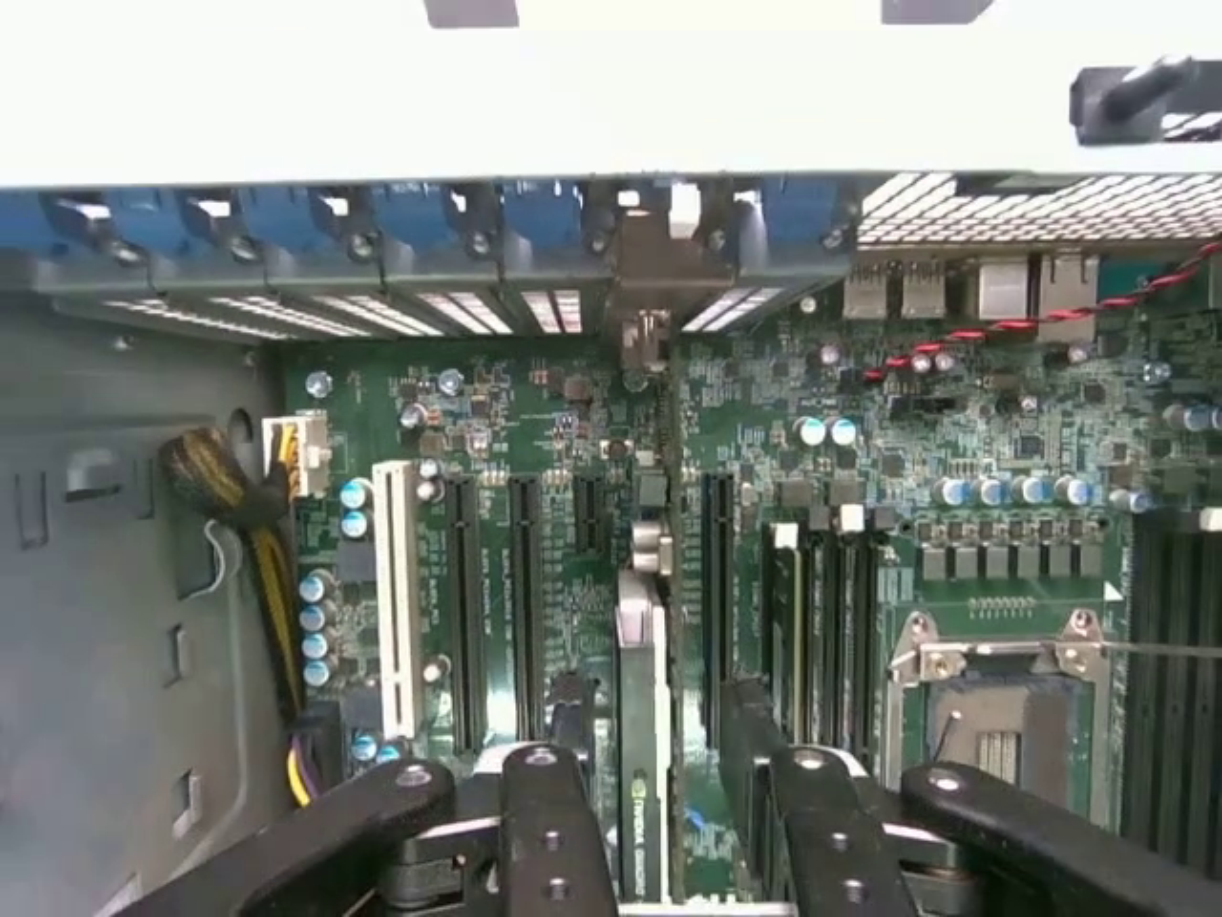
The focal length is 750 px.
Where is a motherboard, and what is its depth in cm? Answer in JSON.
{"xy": [884, 507], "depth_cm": 22.8}
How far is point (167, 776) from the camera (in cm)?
18.1
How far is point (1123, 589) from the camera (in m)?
0.249
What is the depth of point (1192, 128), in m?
0.091
